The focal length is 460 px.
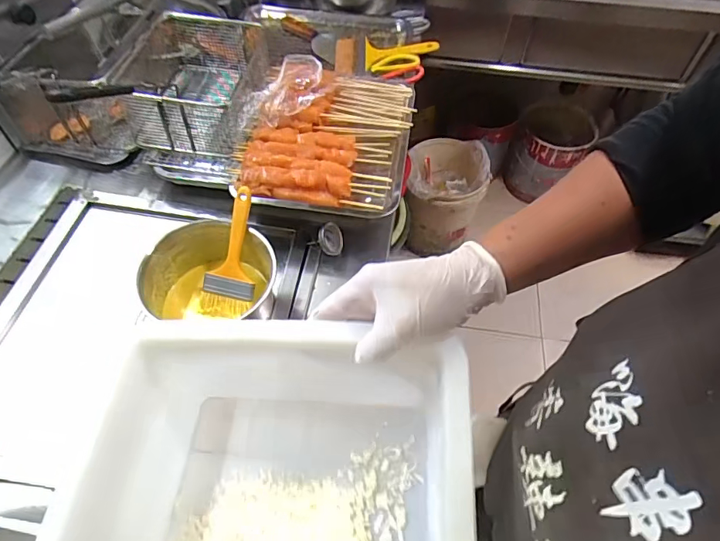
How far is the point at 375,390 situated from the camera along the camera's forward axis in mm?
480

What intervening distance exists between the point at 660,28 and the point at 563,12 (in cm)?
30.4

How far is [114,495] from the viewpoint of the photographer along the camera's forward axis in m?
0.508

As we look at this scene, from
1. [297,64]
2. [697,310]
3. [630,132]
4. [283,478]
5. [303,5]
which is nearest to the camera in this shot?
[697,310]

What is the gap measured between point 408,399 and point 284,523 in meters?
0.169

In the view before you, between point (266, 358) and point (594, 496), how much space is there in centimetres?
29.5

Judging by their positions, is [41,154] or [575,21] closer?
[41,154]

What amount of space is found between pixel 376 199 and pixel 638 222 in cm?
41.9

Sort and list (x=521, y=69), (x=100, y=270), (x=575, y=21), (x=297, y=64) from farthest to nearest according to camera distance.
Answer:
1. (x=521, y=69)
2. (x=575, y=21)
3. (x=297, y=64)
4. (x=100, y=270)

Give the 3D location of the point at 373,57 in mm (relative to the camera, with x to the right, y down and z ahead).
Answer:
(31, -486, 1061)

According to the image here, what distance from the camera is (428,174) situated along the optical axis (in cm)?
202.9

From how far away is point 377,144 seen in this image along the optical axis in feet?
2.789

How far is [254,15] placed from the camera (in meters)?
1.230

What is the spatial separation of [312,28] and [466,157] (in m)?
0.875

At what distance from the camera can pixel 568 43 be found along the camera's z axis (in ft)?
5.038

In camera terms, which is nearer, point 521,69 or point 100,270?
point 100,270

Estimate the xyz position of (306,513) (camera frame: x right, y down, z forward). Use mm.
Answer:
(-52, 237, 452)

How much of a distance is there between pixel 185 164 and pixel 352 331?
1.943 feet

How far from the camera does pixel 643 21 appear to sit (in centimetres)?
139.8

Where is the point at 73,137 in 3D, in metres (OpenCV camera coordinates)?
(-0.583, -0.271, 0.943)

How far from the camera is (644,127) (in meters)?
0.414

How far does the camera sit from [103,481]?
51.3 centimetres

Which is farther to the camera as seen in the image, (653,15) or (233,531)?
(653,15)
